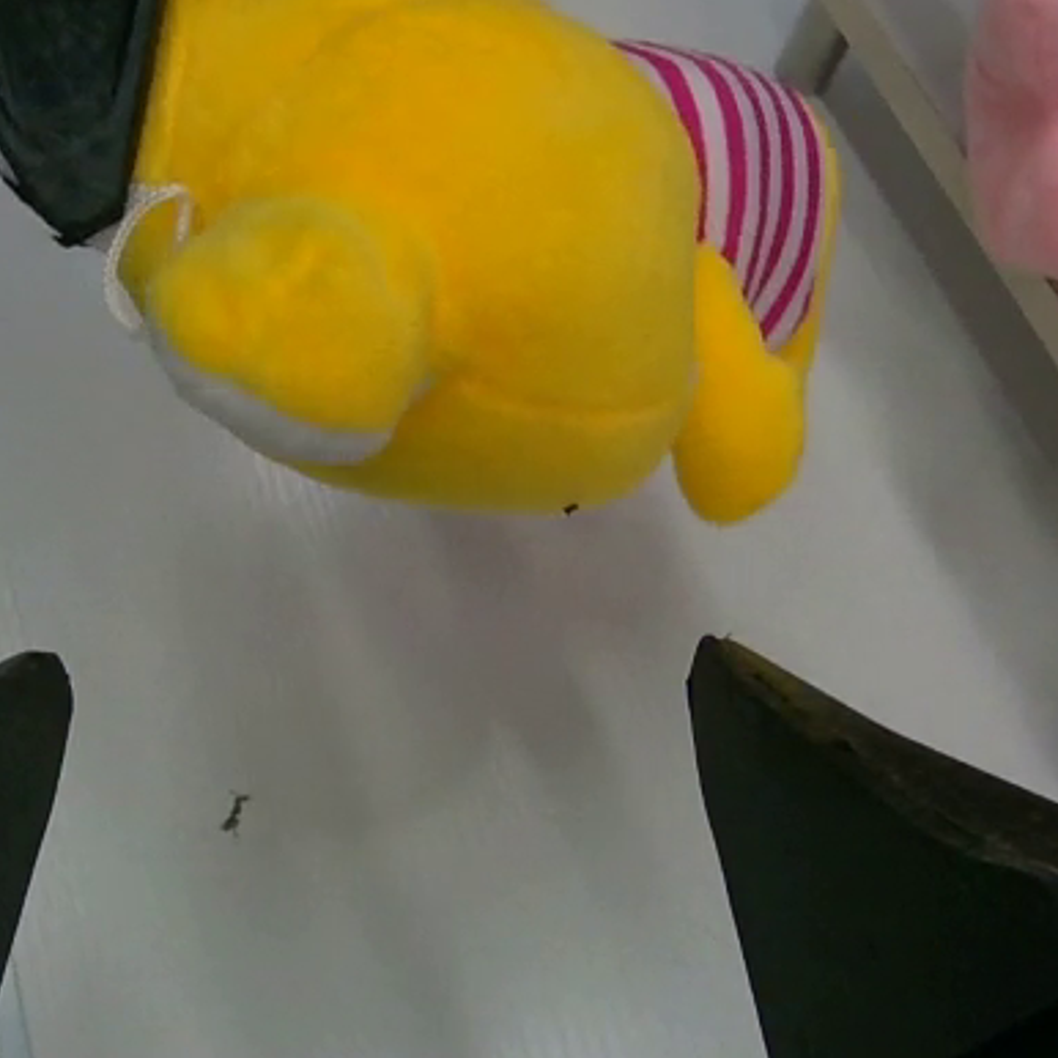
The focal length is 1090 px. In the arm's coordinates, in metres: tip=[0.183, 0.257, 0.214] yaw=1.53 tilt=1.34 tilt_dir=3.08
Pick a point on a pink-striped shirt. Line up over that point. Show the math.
Pink-striped shirt: at (752, 124)
Where the gripper would land: (347, 883)
Error right in the image ≈ 0.078 m
Error up in the image ≈ 0.126 m
Image right, in the arm's axes = (cos(yaw), sin(yaw)) = (cos(1.53), sin(1.53)) = (0.041, 0.999)
Image up, in the arm's axes = (-sin(yaw), cos(yaw)) = (-0.999, 0.041)
Move = error right × image right + error up × image up = 0.078 × (0.041, 0.999) + 0.126 × (-0.999, 0.041) = (-0.123, 0.083) m
New position = tip + move = (0.183, 0.257) + (-0.123, 0.083) = (0.060, 0.340) m
Length of the move = √((-0.123)² + 0.083²) = 0.148 m
Lined up to begin with (within 0.02 m)? 0.148 ≥ 0.02, so no
